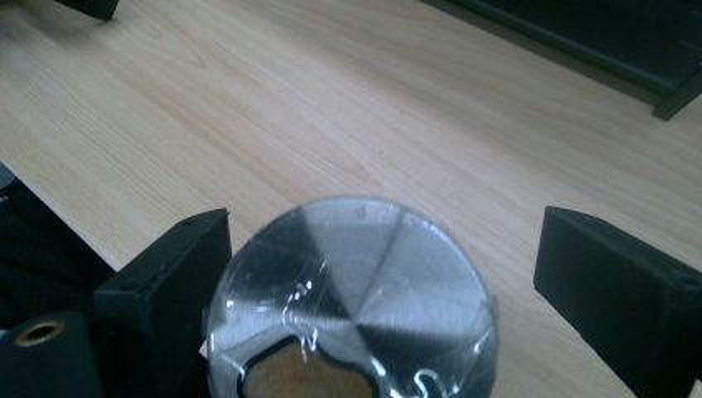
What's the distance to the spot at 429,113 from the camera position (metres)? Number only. 0.239
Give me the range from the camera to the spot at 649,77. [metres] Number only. 0.236
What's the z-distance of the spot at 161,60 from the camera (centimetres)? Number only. 25.8
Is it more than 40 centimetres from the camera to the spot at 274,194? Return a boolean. False
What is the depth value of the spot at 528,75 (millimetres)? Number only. 257
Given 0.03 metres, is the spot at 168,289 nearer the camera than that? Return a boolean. False
